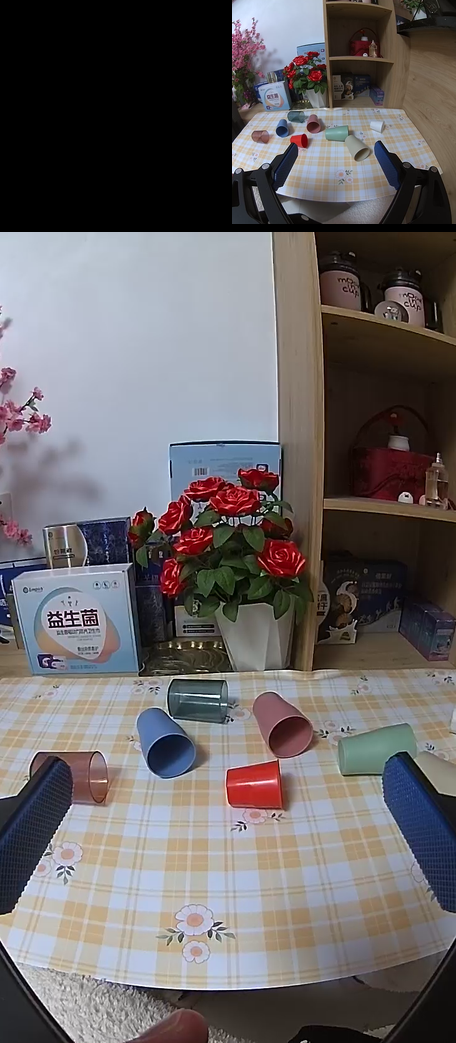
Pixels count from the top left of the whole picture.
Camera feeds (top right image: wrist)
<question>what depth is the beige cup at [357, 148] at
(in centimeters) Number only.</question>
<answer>38.3</answer>
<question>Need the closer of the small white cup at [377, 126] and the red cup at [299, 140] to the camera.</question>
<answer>red cup</answer>
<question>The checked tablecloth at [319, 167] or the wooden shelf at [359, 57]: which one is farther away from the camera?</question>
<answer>wooden shelf</answer>
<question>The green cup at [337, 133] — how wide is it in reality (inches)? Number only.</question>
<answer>2.6</answer>
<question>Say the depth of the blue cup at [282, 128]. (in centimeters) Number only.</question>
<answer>56.3</answer>
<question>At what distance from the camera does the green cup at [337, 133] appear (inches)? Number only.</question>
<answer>18.8</answer>
